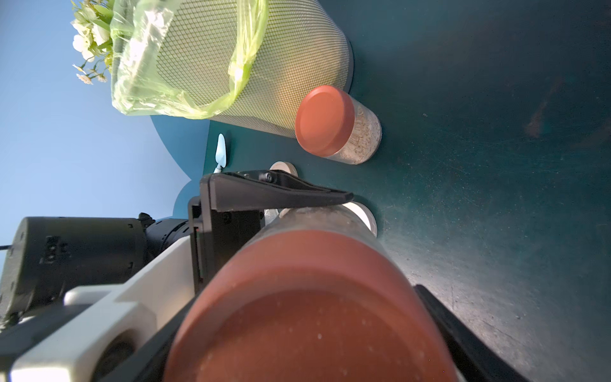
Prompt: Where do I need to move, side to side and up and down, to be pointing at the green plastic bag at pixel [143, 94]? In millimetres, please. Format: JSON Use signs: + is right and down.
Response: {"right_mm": -154, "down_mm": -64}

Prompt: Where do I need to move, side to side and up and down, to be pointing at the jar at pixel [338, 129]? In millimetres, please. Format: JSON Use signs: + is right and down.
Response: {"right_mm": 35, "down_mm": -25}

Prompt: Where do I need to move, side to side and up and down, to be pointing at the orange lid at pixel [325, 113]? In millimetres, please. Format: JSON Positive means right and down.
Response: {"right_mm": 22, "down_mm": -38}

